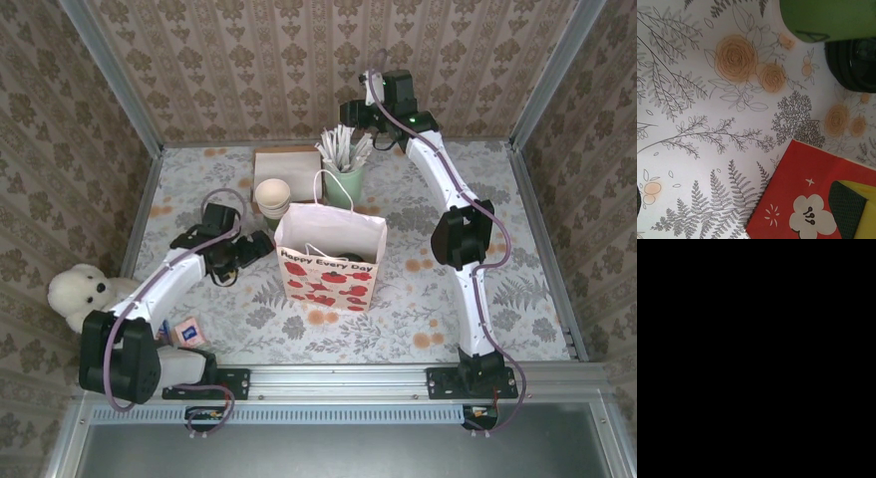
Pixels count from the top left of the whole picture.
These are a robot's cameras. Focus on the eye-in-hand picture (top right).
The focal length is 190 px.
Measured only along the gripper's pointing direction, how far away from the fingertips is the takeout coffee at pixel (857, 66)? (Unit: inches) 5.2 inches
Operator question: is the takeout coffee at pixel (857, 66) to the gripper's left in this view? No
